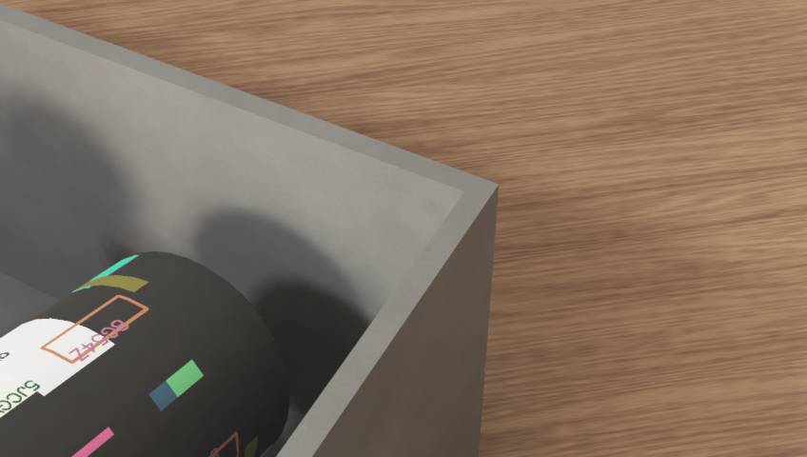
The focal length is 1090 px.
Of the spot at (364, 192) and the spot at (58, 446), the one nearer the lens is the spot at (58, 446).
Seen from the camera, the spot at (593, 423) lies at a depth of 46.3 centimeters.
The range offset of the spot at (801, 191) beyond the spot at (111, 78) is 18.8 centimeters.
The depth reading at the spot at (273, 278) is 40.2 centimeters.
